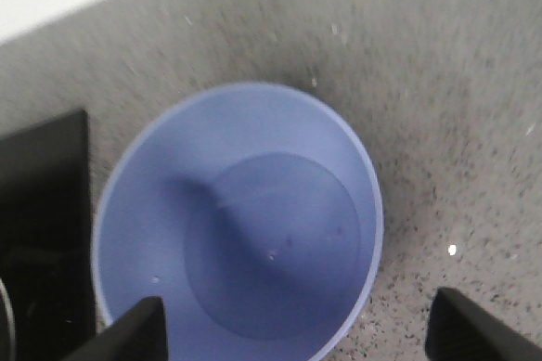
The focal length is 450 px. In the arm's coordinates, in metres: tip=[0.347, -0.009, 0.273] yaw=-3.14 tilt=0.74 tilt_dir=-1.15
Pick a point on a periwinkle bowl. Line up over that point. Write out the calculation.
Periwinkle bowl: at (240, 238)
Spot straight below the gripper: (394, 333)
Offset right in the image ≈ -0.090 m
Offset up in the image ≈ 0.060 m
Image right, in the arm's axes = (cos(yaw), sin(yaw)) = (cos(-3.14), sin(-3.14)) = (-1.000, -0.002)
Image up, in the arm's axes = (-sin(yaw), cos(yaw)) = (0.002, -1.000)
Move = offset right × image right + offset up × image up = -0.090 × (-1.000, -0.002) + 0.060 × (0.002, -1.000) = (0.090, -0.060) m
Target = tip + move = (0.347, -0.009) + (0.090, -0.060) = (0.437, -0.069) m
Distance to move = √(0.090² + (-0.060)²) = 0.108 m
Already lined up (within 0.02 m)? 0.108 ≥ 0.02, so no
